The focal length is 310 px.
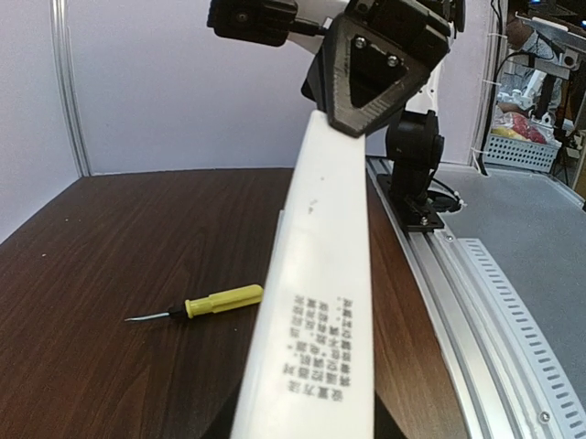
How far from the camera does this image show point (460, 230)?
0.427 m

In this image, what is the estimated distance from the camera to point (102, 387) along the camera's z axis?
21.1 cm

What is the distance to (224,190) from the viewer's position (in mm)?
548

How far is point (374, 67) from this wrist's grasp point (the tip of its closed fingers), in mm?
166

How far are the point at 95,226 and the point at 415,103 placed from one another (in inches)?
21.47

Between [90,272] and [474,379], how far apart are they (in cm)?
46.0

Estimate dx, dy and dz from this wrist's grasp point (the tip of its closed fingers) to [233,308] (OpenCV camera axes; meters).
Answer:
(-0.070, 0.029, 0.212)

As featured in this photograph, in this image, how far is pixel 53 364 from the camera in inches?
8.64

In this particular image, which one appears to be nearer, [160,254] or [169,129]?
[160,254]

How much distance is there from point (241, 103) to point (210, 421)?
23.84 inches

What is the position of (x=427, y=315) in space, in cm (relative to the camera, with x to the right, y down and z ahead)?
(13.2, 9.0, 29.5)

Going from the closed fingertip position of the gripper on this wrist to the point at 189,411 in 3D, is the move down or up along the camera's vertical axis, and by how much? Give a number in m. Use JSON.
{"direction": "down", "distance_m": 0.092}

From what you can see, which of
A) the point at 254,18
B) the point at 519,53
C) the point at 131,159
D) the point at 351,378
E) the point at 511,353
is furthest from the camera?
the point at 131,159

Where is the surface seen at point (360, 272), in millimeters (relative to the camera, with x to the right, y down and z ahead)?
(17, 12, 85)

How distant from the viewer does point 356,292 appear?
8.0 centimetres

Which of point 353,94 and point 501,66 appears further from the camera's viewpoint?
point 501,66

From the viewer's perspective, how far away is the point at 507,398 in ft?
0.656

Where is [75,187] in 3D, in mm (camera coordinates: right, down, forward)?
(-537, -99, 596)

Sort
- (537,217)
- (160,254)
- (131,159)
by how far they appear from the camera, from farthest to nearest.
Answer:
(131,159) → (537,217) → (160,254)

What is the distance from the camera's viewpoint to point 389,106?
14.5cm

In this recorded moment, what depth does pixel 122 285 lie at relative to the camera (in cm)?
32.7

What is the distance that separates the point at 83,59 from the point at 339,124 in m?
0.795

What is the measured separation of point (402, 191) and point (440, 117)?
0.293 metres

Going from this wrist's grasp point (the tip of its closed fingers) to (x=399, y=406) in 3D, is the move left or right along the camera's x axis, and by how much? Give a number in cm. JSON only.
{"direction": "right", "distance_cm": 7.8}

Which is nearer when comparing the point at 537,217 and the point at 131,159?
the point at 537,217

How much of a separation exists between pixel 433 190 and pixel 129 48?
733 mm

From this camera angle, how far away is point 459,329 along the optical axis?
27.4cm
